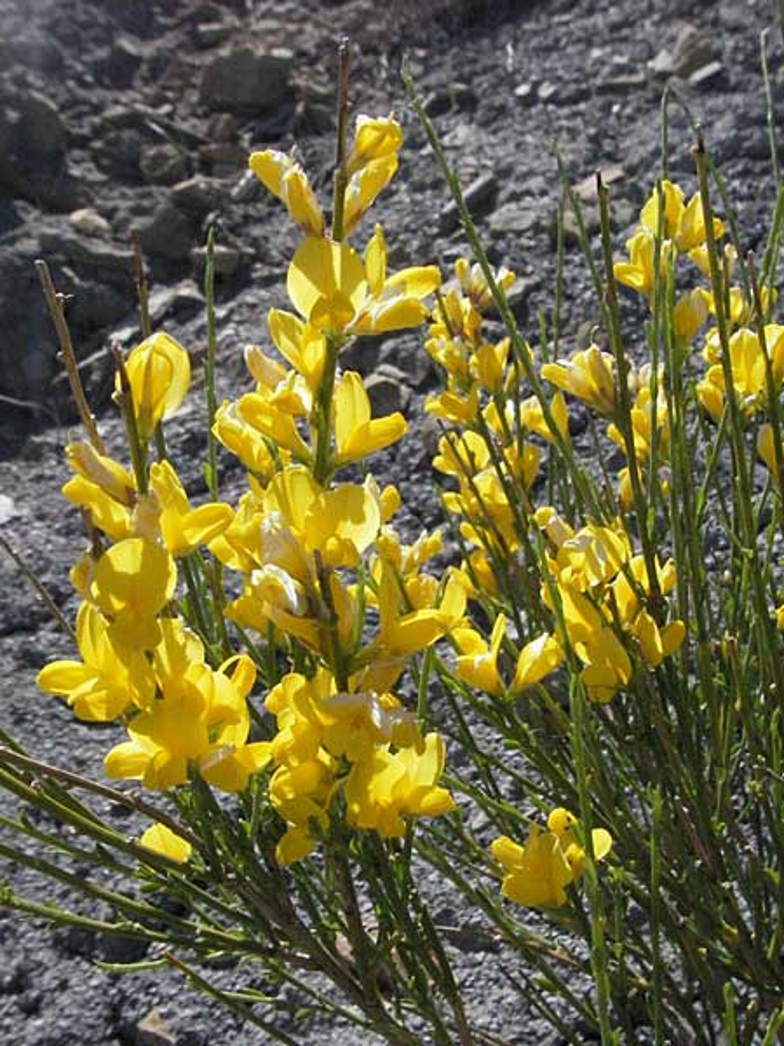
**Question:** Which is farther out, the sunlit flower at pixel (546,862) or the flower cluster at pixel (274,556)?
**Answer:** the sunlit flower

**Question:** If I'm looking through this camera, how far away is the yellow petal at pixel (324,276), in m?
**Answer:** 0.257 m

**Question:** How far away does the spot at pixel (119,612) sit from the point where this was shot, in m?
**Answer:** 0.250 m

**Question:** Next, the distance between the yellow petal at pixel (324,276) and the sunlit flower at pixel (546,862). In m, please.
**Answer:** 0.102 m

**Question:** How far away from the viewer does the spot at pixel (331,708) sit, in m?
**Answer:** 0.248 m

